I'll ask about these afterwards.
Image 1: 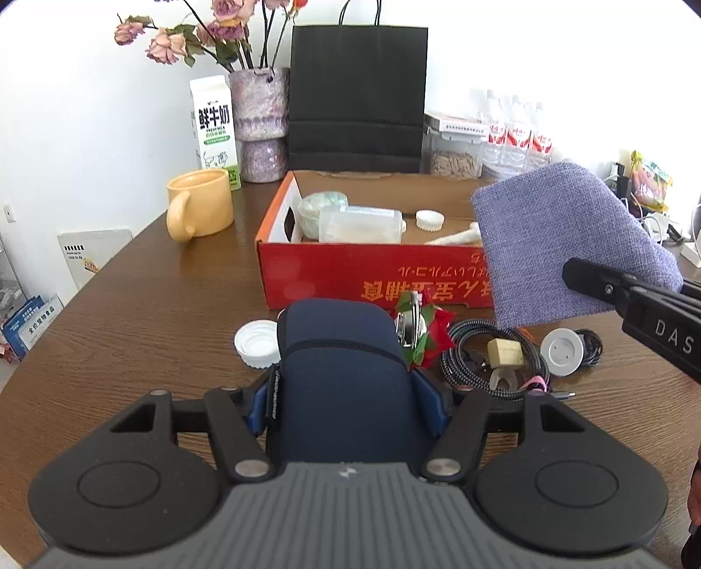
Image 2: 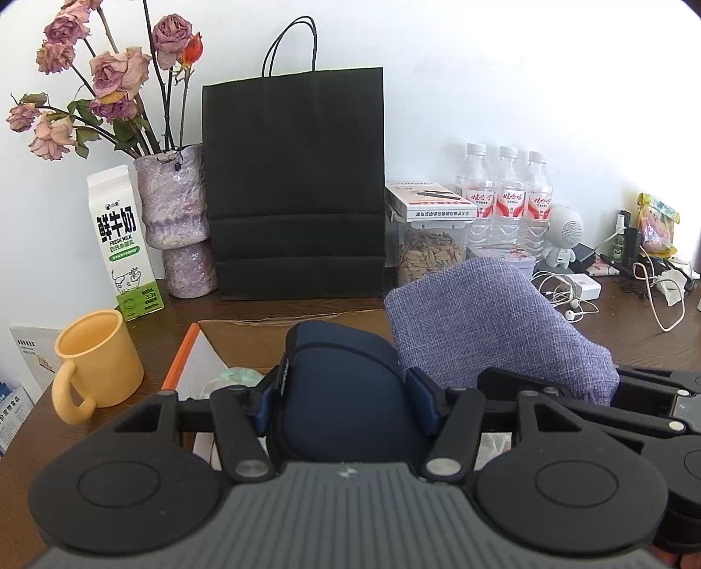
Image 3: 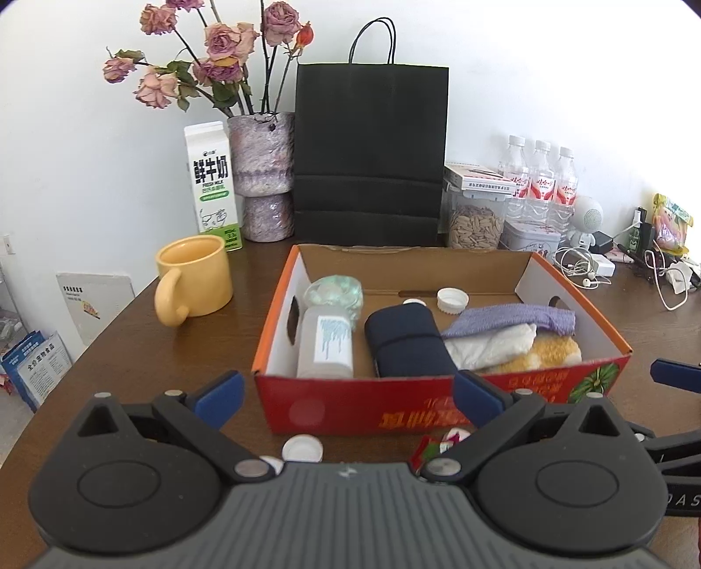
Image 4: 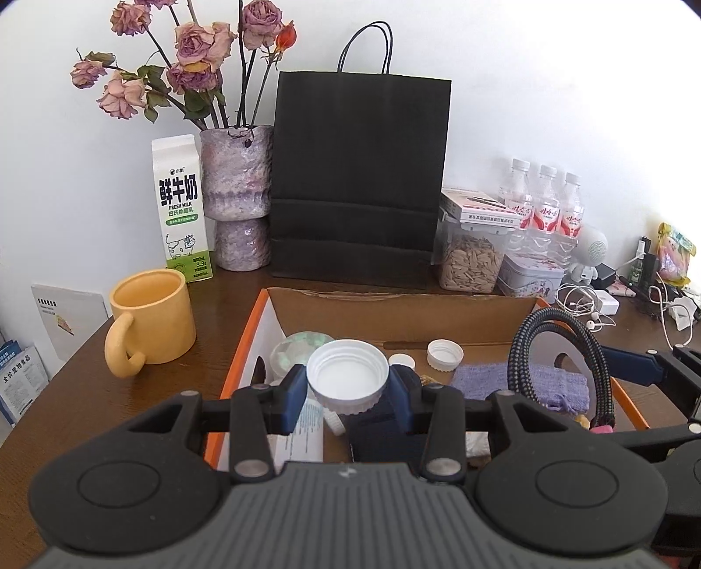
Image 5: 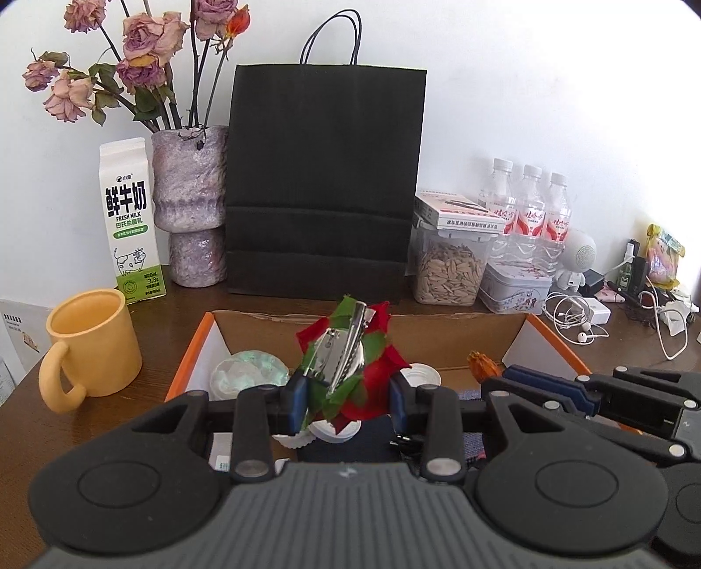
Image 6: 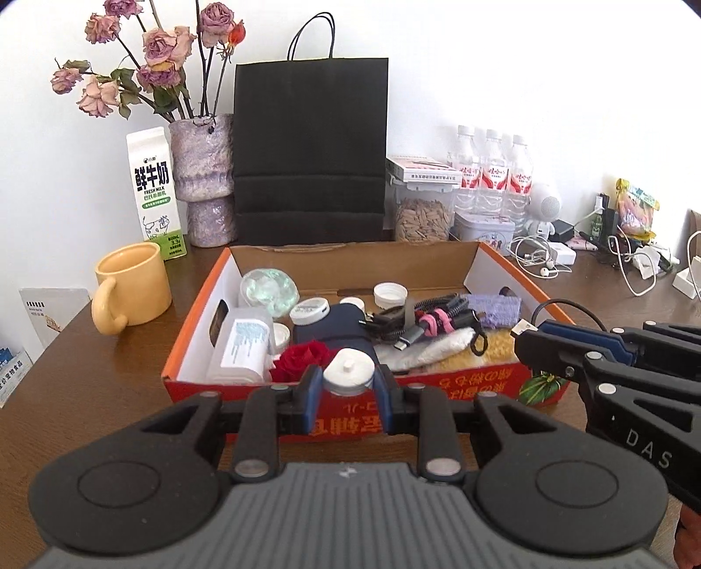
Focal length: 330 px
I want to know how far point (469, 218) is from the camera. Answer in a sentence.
The range from the camera to point (469, 218) is 0.550 m.
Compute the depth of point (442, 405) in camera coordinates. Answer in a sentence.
The depth of point (442, 405) is 0.088 m.
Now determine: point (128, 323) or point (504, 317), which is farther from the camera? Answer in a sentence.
Of point (128, 323) and point (504, 317), the camera is farther from point (128, 323).
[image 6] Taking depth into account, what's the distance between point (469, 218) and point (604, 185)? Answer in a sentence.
A string stretched from point (469, 218) to point (604, 185) would measure 0.457 m.
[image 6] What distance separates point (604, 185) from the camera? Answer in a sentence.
The depth of point (604, 185) is 0.608 m.
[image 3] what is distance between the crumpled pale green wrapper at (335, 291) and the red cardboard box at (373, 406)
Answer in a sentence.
The crumpled pale green wrapper at (335, 291) and the red cardboard box at (373, 406) sit about 0.143 m from each other.
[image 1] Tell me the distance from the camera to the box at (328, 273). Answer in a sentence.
From the lens, the box at (328, 273) is about 0.275 m away.
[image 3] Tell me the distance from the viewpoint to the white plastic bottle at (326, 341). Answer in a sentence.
The z-distance from the camera to the white plastic bottle at (326, 341) is 0.250 m.
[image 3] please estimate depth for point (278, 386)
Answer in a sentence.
Point (278, 386) has a depth from the camera of 0.211 m.
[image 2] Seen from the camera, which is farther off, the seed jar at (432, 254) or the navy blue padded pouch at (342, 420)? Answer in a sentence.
Measured from the camera, the farther of the seed jar at (432, 254) and the navy blue padded pouch at (342, 420) is the seed jar.
